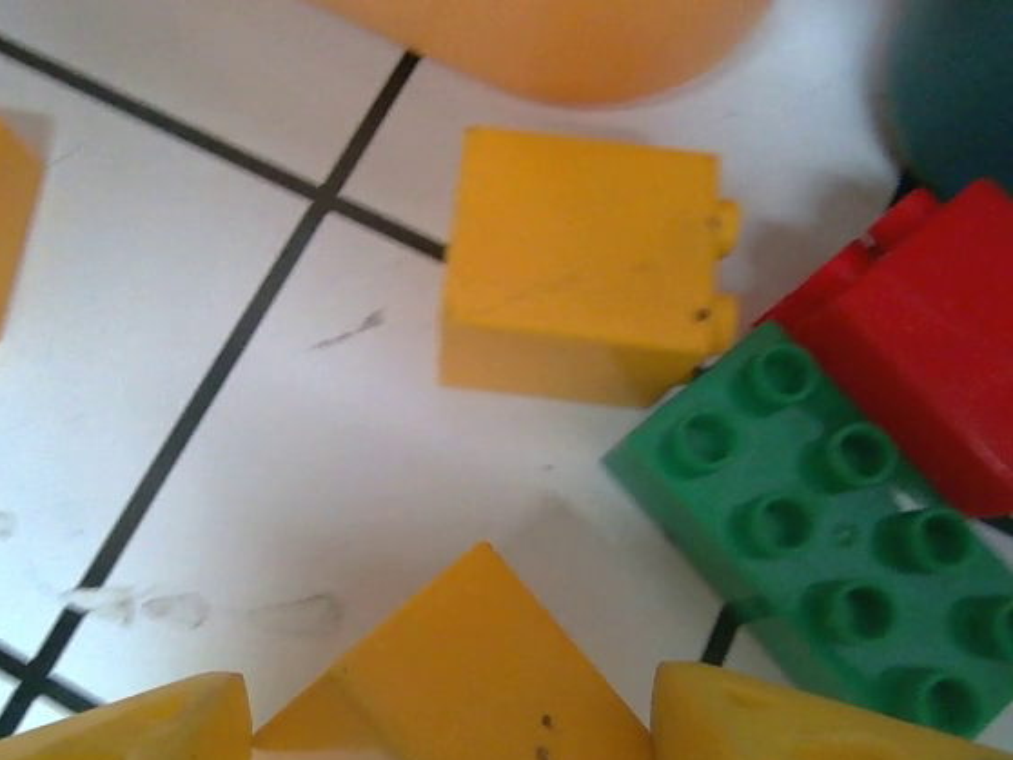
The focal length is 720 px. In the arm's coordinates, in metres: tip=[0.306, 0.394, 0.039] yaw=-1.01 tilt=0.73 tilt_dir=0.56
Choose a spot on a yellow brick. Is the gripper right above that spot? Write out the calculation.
Yellow brick: pixel (458, 701)
Going straight down, the gripper lands at: (447, 707)
Offset right in the image ~ 0.001 m
Offset up in the image ~ 0.002 m
Image right, in the arm's axes = (cos(yaw), sin(yaw)) = (cos(-1.01), sin(-1.01)) = (0.532, -0.847)
Image up, in the arm's axes = (-sin(yaw), cos(yaw)) = (0.847, 0.532)
Move = offset right * image right + offset up * image up = 0.001 * (0.532, -0.847) + 0.002 * (0.847, 0.532) = (0.002, 0.000) m
New position = tip + move = (0.306, 0.394) + (0.002, 0.000) = (0.308, 0.394) m
Distance to move = sqrt(0.002**2 + 0.000**2) = 0.002 m
Lined up (within 0.02 m)? 0.002 < 0.02, so yes
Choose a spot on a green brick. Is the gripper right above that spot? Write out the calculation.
Green brick: pixel (816, 543)
Going straight down, the gripper lands at: (447, 707)
Offset right in the image ~ 0.054 m
Offset up in the image ~ 0.022 m
Image right, in the arm's axes = (cos(yaw), sin(yaw)) = (cos(-1.01), sin(-1.01)) = (0.532, -0.847)
Image up, in the arm's axes = (-sin(yaw), cos(yaw)) = (0.847, 0.532)
Move = offset right * image right + offset up * image up = 0.054 * (0.532, -0.847) + 0.022 * (0.847, 0.532) = (0.047, -0.034) m
New position = tip + move = (0.306, 0.394) + (0.047, -0.034) = (0.353, 0.360) m
Distance to move = sqrt(0.047**2 + (-0.034)**2) = 0.058 m
Lined up (within 0.02 m)? 0.058 >= 0.02, so no
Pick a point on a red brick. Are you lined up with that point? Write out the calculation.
Red brick: pixel (923, 345)
Going straight down, the gripper lands at: (447, 707)
Offset right in the image ~ 0.066 m
Offset up in the image ~ 0.047 m
Image right, in the arm's axes = (cos(yaw), sin(yaw)) = (cos(-1.01), sin(-1.01)) = (0.532, -0.847)
Image up, in the arm's axes = (-sin(yaw), cos(yaw)) = (0.847, 0.532)
Move = offset right * image right + offset up * image up = 0.066 * (0.532, -0.847) + 0.047 * (0.847, 0.532) = (0.075, -0.031) m
New position = tip + move = (0.306, 0.394) + (0.075, -0.031) = (0.381, 0.363) m
Distance to move = sqrt(0.075**2 + (-0.031)**2) = 0.081 m
Lined up (within 0.02 m)? 0.081 >= 0.02, so no
